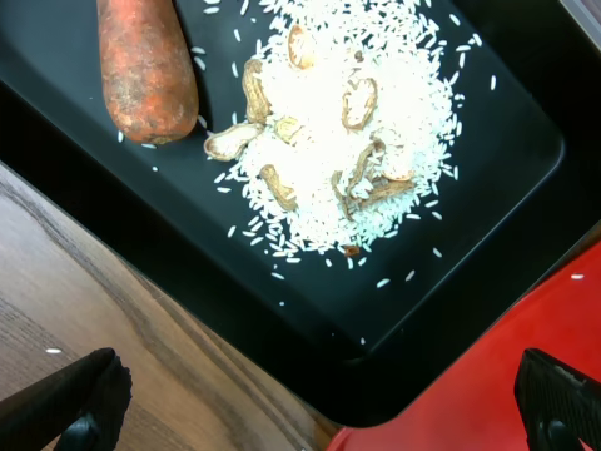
1. Camera-to-surface at (307, 303) range? Round it. Don't use digits.
eight inches
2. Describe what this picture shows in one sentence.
A black tray holds a carrot and a pile of white rice with peanut shells and some brown, shriveled scraps on it, with a red object beside the tray and dark gripper tips at the lower corners.
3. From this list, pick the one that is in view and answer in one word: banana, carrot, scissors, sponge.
Carrot
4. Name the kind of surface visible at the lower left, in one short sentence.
It is a brown surface with a wood grain.
5. Measured from the camera, is the black bin near (510, 164) farther than the carrot near (148, 68)?
yes
